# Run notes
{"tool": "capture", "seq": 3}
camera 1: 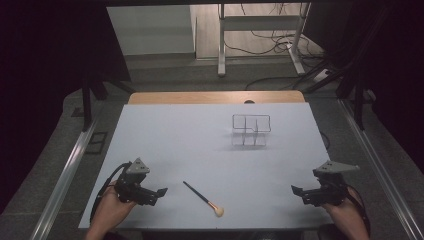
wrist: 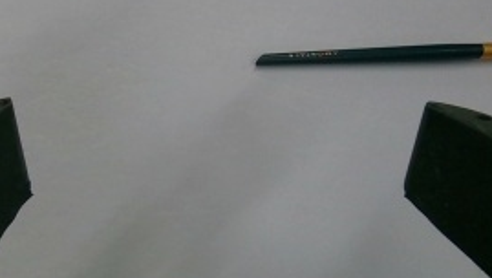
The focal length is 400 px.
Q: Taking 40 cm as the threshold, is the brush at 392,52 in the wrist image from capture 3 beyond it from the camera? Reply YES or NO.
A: NO
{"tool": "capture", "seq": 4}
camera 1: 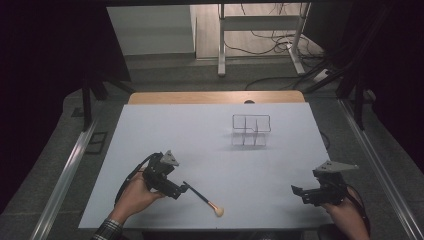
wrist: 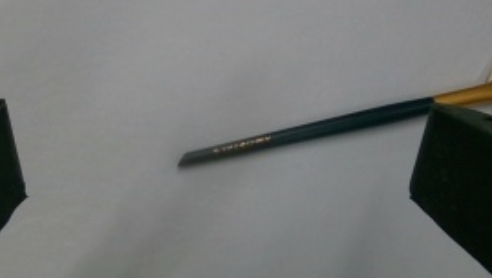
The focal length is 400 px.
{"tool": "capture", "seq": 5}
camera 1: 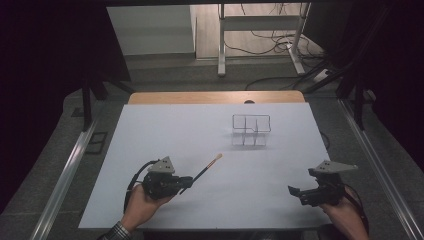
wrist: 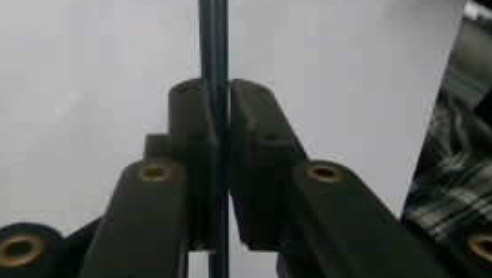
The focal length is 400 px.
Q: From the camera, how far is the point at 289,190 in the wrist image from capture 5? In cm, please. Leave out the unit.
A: 8.3
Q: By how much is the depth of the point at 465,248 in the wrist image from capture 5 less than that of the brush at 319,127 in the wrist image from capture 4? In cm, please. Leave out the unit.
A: 10.5
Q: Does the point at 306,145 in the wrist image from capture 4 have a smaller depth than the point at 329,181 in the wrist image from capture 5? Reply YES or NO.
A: NO
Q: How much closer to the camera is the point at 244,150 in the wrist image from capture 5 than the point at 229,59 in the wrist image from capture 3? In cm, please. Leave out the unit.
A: 9.5
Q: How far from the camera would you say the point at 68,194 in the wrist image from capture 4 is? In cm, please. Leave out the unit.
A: 14.9
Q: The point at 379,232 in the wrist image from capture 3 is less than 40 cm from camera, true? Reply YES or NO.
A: YES
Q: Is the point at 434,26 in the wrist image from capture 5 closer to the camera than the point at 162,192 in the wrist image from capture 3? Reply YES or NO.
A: NO
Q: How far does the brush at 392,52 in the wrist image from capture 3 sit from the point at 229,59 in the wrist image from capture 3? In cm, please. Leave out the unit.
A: 7.8
